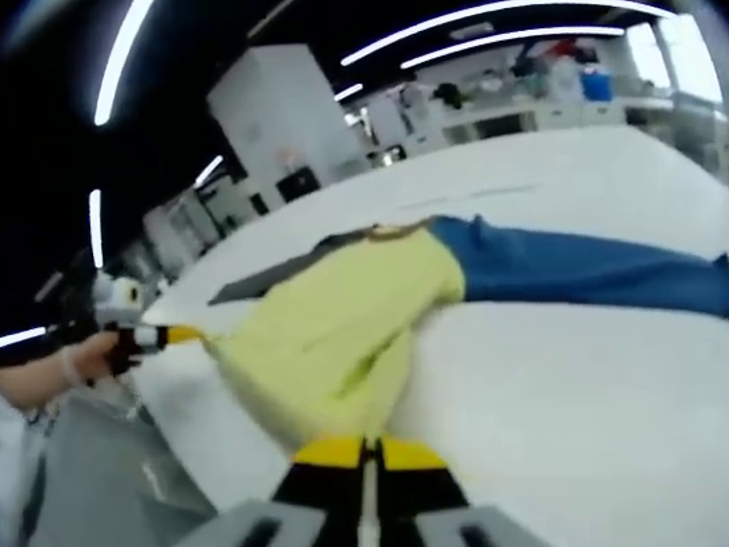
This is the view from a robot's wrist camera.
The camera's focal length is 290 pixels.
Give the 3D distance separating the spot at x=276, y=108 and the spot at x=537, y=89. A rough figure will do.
191 in.

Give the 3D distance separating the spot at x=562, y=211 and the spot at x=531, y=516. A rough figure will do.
14 in.

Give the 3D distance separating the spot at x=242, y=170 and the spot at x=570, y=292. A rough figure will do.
145 in.

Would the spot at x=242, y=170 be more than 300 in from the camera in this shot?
Nope.

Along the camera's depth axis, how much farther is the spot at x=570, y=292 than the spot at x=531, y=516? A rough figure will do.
4 in.

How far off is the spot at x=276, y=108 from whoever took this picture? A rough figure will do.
100 in.

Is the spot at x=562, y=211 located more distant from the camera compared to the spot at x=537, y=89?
Nope.

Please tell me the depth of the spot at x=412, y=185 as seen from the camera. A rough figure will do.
28 in.

